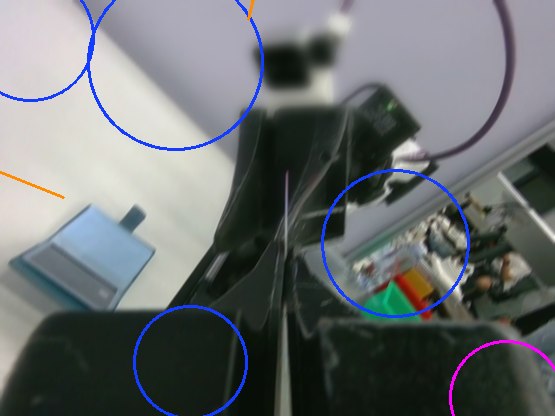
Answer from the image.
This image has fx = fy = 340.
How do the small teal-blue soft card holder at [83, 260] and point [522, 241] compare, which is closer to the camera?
The small teal-blue soft card holder at [83, 260].
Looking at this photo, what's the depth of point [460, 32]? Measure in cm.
61.8 cm.
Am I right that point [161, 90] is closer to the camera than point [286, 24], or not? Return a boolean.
False
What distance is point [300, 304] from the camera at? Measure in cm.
8.1 cm.
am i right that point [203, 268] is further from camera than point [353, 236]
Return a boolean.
False
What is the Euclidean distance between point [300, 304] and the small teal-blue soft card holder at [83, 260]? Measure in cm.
37.7 cm.
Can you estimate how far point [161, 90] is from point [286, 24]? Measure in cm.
32.4 cm.
